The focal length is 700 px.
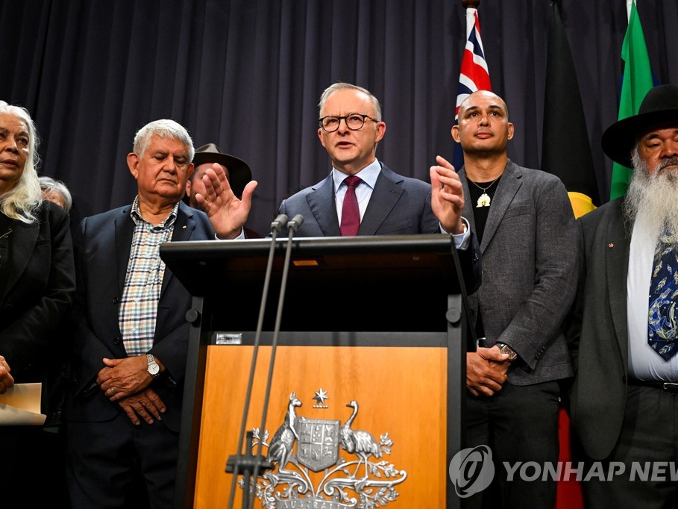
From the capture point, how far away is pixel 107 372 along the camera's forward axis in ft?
8.03

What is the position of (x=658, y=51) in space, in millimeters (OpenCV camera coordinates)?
(1837, -1167, 4038)

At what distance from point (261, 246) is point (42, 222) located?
5.27 ft

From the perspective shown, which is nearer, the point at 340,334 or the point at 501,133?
the point at 340,334

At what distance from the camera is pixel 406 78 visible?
4.16 metres

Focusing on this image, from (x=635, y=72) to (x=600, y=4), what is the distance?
1.98 ft

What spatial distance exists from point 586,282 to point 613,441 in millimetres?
617

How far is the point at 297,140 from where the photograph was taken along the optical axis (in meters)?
4.21

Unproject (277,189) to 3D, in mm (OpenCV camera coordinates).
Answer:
(-356, -375, 4085)

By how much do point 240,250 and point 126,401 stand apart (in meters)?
1.23

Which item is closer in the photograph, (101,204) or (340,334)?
(340,334)

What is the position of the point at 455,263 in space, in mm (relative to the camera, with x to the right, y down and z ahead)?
(233, 19, 1406)

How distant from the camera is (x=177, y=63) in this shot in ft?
14.5

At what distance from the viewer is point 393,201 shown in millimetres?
2326

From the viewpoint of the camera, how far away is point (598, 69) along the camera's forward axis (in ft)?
13.3

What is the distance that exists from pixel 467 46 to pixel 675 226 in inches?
68.8

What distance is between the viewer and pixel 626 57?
3.85 m

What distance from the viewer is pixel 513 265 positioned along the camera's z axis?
262 cm

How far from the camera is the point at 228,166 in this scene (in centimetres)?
392

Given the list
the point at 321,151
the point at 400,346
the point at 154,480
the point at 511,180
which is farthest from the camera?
the point at 321,151

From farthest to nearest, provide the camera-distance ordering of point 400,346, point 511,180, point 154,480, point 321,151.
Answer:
1. point 321,151
2. point 511,180
3. point 154,480
4. point 400,346

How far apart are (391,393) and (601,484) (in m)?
1.39

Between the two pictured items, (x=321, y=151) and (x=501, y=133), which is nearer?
(x=501, y=133)
